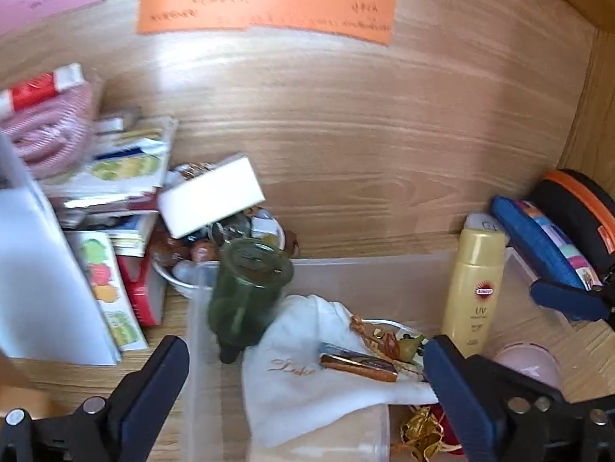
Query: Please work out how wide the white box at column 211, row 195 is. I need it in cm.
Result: 3.4 cm
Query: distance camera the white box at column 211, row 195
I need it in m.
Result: 0.209 m
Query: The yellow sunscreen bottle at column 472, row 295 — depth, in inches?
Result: 8.2 in
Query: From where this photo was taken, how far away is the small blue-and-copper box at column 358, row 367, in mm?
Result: 165 mm
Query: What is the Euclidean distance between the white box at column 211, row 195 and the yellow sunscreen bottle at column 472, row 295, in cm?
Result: 19.8 cm
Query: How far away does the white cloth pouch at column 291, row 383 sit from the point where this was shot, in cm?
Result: 14.3 cm
